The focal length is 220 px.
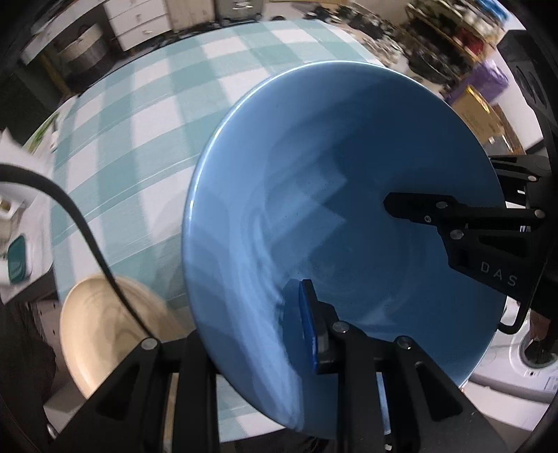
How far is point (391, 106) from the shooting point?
116mm

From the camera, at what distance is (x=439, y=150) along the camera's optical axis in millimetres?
118

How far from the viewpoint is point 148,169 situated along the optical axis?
244mm

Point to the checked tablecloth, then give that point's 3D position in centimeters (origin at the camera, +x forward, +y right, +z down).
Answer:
(146, 115), at (26.2, -21.1, -18.7)

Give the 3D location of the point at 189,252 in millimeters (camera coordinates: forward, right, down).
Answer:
(67, -30, 7)

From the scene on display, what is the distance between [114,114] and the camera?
0.849 ft

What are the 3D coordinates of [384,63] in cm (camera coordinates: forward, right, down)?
(89.6, 66.3, -104.3)

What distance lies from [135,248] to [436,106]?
32.9 centimetres

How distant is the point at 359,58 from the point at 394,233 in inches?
16.68

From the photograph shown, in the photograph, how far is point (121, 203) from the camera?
0.232 metres

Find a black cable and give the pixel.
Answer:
(84, 228)

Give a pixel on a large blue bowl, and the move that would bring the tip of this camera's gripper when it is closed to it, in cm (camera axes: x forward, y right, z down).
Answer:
(349, 209), offset (3.1, 5.6, -5.2)

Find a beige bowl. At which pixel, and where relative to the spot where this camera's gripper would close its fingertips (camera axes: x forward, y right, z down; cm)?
[105,331], offset (5.6, -22.2, 9.4)

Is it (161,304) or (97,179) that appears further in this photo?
(97,179)

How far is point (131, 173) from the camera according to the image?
0.241m

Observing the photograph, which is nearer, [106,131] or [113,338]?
[113,338]

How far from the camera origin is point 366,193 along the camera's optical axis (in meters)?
0.159

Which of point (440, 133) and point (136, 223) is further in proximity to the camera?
point (136, 223)

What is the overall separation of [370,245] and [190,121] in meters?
0.283

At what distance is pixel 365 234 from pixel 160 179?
24.6 centimetres

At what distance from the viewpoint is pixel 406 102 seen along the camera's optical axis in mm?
109
